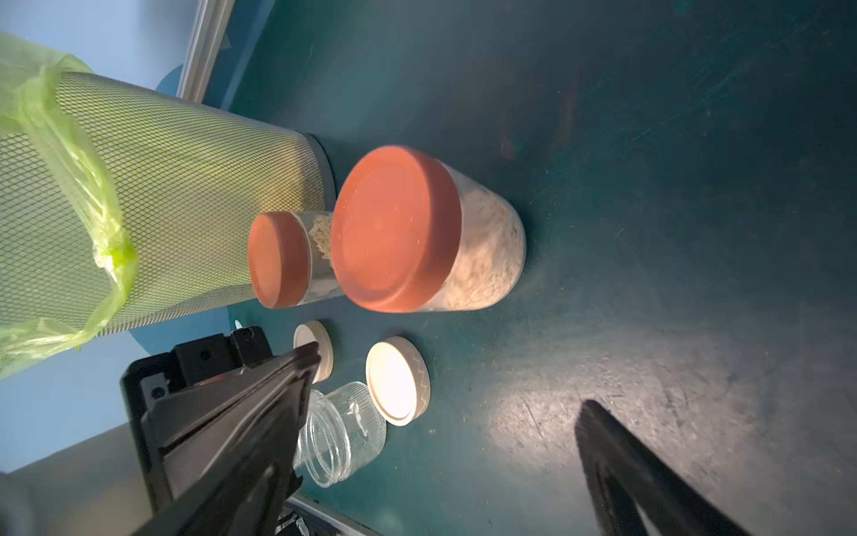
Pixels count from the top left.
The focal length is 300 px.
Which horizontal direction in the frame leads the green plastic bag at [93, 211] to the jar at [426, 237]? Right.
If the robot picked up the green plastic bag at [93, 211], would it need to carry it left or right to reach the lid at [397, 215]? Right.
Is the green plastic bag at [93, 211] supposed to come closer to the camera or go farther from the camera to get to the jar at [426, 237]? Closer.
